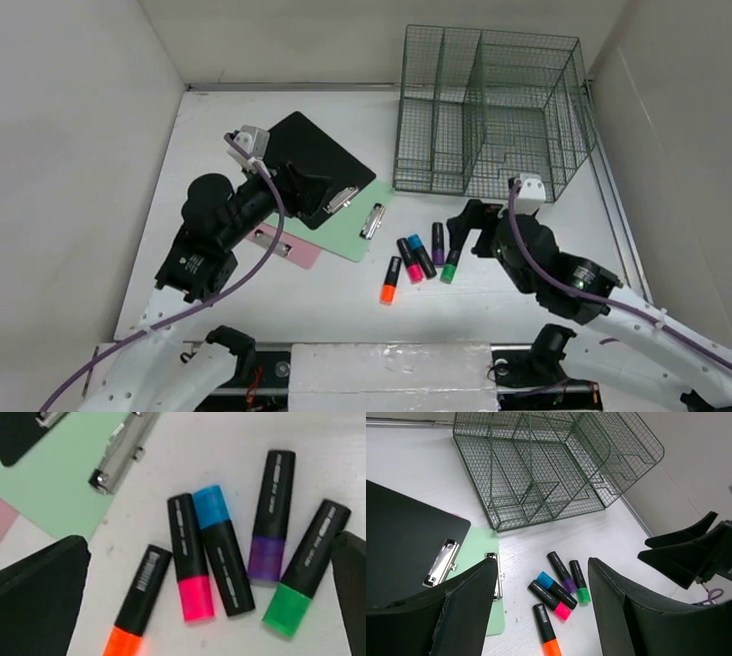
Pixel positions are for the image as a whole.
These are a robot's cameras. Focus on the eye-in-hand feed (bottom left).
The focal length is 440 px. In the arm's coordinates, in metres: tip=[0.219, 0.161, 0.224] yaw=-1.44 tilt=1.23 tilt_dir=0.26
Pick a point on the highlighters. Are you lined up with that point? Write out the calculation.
Highlighters: pixel (222, 550)
Where the gripper would land if lowered straight down: (308, 591)
Gap right in the picture ≈ -0.064 m
Gap up in the picture ≈ 0.035 m
Picture right, in the arm's axes = (cos(yaw), sin(yaw)) = (cos(-1.44), sin(-1.44)) = (0.130, -0.991)
Picture up, in the arm's axes = (-sin(yaw), cos(yaw)) = (0.991, 0.130)
Move = gap right × picture right + gap up × picture up = -0.064 × (0.130, -0.991) + 0.035 × (0.991, 0.130) = (0.026, 0.068) m
New position = tip + move = (0.219, 0.161) + (0.026, 0.068) = (0.245, 0.229) m
Length of the move = √(0.026² + 0.068²) = 0.073 m
Lined up (within 0.02 m)? 0.073 ≥ 0.02, so no
